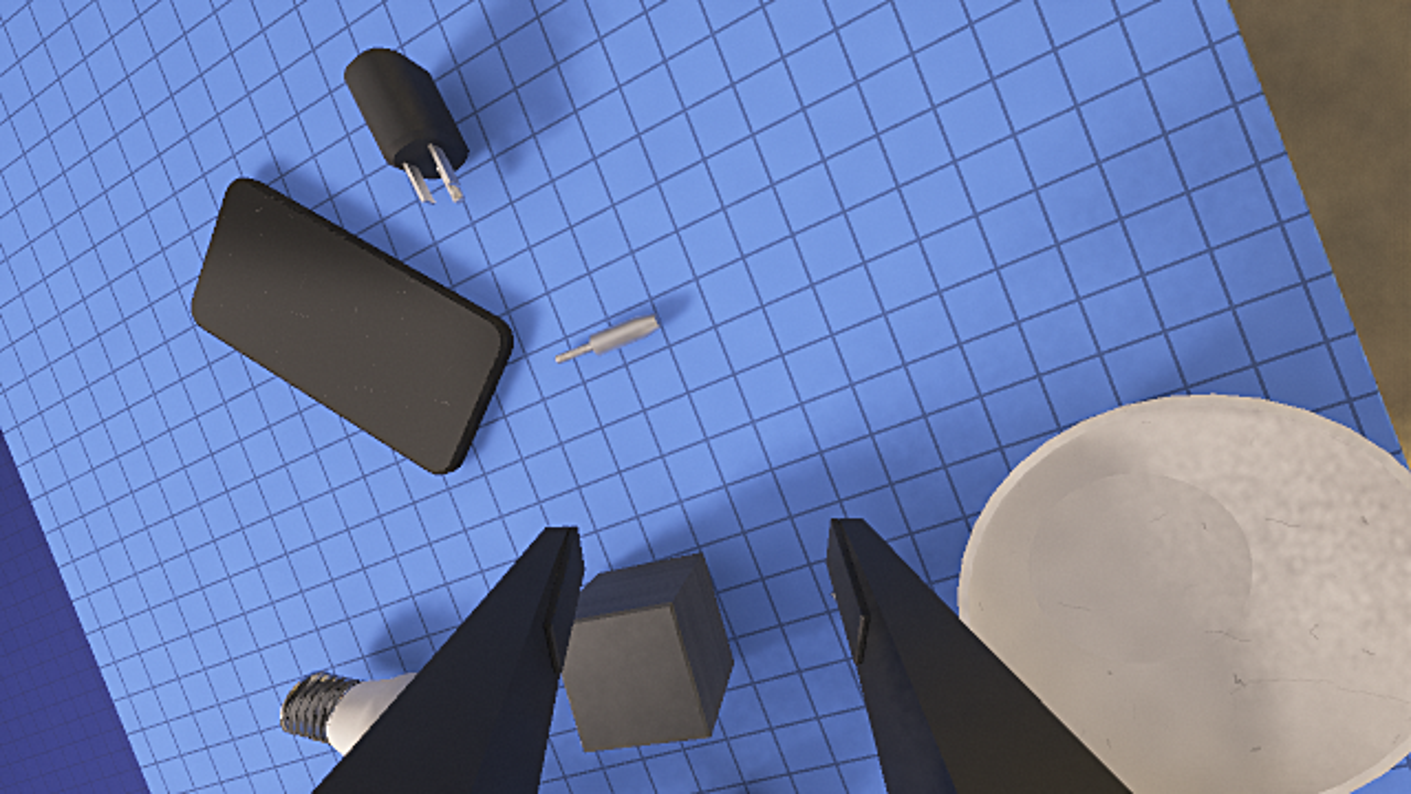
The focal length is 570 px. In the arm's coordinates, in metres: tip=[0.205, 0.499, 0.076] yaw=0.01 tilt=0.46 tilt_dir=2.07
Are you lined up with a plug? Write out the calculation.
Plug: pixel (614, 336)
Spot straight below the gripper: (747, 476)
Offset right in the picture ≈ -0.048 m
Offset up in the picture ≈ 0.056 m
Picture right, in the arm's axes = (cos(yaw), sin(yaw)) = (cos(0.01), sin(0.01)) = (1.000, 0.010)
Picture up, in the arm's axes = (-sin(yaw), cos(yaw)) = (-0.010, 1.000)
Move = offset right × picture right + offset up × picture up = -0.048 × (1.000, 0.010) + 0.056 × (-0.010, 1.000) = (-0.049, 0.056) m
Goal = tip + move = (0.205, 0.499) + (-0.049, 0.056) = (0.156, 0.555) m
Distance to move = √((-0.049)² + 0.056²) = 0.074 m
Lined up (within 0.02 m)? 0.074 ≥ 0.02, so no
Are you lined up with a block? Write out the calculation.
Block: pixel (647, 656)
Spot straight below the gripper: (747, 476)
Offset right in the picture ≈ -0.027 m
Offset up in the picture ≈ -0.050 m
Picture right, in the arm's axes = (cos(yaw), sin(yaw)) = (cos(0.01), sin(0.01)) = (1.000, 0.010)
Picture up, in the arm's axes = (-sin(yaw), cos(yaw)) = (-0.010, 1.000)
Move = offset right × picture right + offset up × picture up = -0.027 × (1.000, 0.010) + (-0.050) × (-0.010, 1.000) = (-0.026, -0.050) m
Goal = tip + move = (0.205, 0.499) + (-0.026, -0.050) = (0.179, 0.449) m
Distance to move = √((-0.026)² + (-0.050)²) = 0.056 m
Lined up (within 0.02 m)? 0.056 ≥ 0.02, so no
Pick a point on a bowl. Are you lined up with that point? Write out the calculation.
Bowl: pixel (1207, 594)
Spot straight below the gripper: (747, 476)
Offset right in the picture ≈ 0.153 m
Offset up in the picture ≈ -0.035 m
Picture right, in the arm's axes = (cos(yaw), sin(yaw)) = (cos(0.01), sin(0.01)) = (1.000, 0.010)
Picture up, in the arm's axes = (-sin(yaw), cos(yaw)) = (-0.010, 1.000)
Move = offset right × picture right + offset up × picture up = 0.153 × (1.000, 0.010) + (-0.035) × (-0.010, 1.000) = (0.153, -0.033) m
Goal = tip + move = (0.205, 0.499) + (0.153, -0.033) = (0.358, 0.466) m
Distance to move = √(0.153² + (-0.033)²) = 0.157 m
Lined up (within 0.02 m)? 0.157 ≥ 0.02, so no
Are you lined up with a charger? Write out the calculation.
Charger: pixel (408, 120)
Spot straight below the gripper: (747, 476)
Offset right in the picture ≈ -0.114 m
Offset up in the picture ≈ 0.134 m
Picture right, in the arm's axes = (cos(yaw), sin(yaw)) = (cos(0.01), sin(0.01)) = (1.000, 0.010)
Picture up, in the arm's axes = (-sin(yaw), cos(yaw)) = (-0.010, 1.000)
Move = offset right × picture right + offset up × picture up = -0.114 × (1.000, 0.010) + 0.134 × (-0.010, 1.000) = (-0.115, 0.133) m
Goal = tip + move = (0.205, 0.499) + (-0.115, 0.133) = (0.090, 0.632) m
Distance to move = √((-0.115)² + 0.133²) = 0.176 m
Lined up (within 0.02 m)? 0.176 ≥ 0.02, so no
